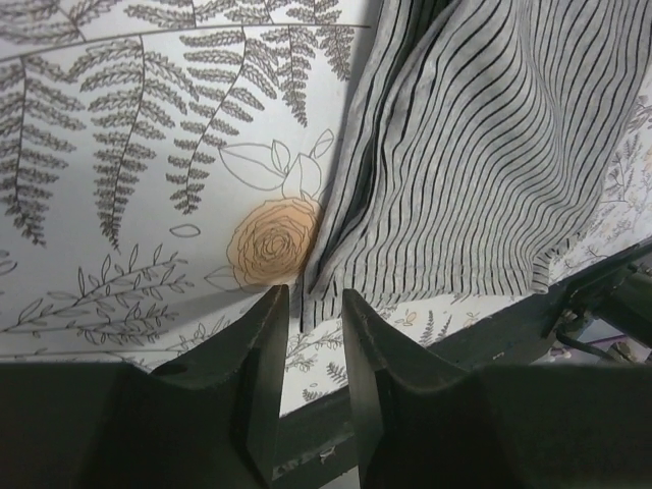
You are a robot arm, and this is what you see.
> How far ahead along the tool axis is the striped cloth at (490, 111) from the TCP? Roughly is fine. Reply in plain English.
To be level with the striped cloth, the gripper must still advance 5 cm.
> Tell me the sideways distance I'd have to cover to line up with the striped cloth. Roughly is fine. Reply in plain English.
The lateral shift required before the jaws line up with the striped cloth is 6 cm to the right.
